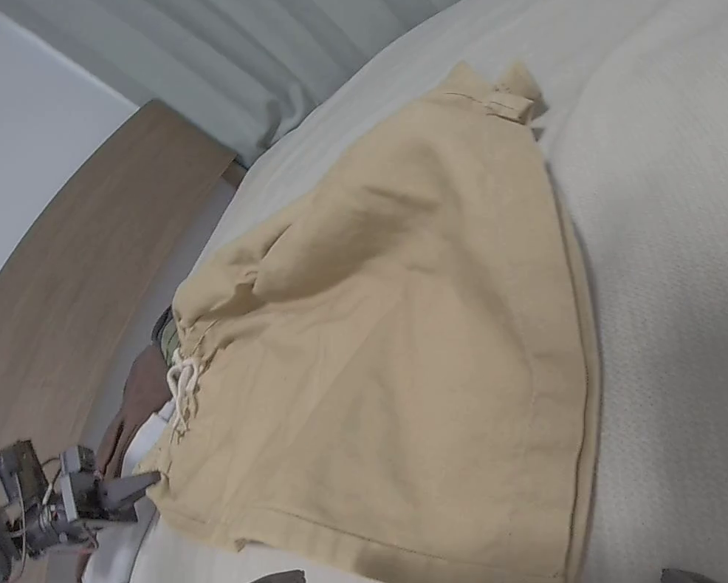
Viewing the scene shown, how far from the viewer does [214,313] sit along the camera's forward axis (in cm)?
38.9

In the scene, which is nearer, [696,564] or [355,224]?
[696,564]

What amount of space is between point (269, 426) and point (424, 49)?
2.273 feet

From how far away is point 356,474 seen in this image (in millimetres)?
149

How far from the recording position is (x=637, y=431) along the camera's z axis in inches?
3.11

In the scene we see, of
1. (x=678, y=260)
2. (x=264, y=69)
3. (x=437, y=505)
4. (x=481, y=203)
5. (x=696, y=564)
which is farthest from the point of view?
(x=264, y=69)

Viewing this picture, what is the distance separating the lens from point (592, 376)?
0.318 ft

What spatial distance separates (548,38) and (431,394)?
0.343m

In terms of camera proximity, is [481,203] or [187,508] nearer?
[481,203]

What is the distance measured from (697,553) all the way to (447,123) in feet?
0.614

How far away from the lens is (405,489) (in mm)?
130

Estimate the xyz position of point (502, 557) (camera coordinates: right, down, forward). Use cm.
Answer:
(3.7, 7.6, 8.7)

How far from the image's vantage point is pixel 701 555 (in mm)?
49

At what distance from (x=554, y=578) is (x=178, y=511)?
347mm

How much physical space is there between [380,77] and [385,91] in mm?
192

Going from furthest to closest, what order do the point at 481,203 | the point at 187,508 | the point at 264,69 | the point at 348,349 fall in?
the point at 264,69 → the point at 187,508 → the point at 348,349 → the point at 481,203

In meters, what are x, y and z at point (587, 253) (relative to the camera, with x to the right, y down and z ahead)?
(0.081, -0.018, 0.127)

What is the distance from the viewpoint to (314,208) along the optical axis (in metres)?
0.239

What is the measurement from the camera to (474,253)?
14.7 centimetres

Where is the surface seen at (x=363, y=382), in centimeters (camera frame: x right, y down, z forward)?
(-0.1, 4.3, 18.2)

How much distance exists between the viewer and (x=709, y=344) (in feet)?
0.246

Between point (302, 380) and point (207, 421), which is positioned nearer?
point (302, 380)

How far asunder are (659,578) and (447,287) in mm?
142
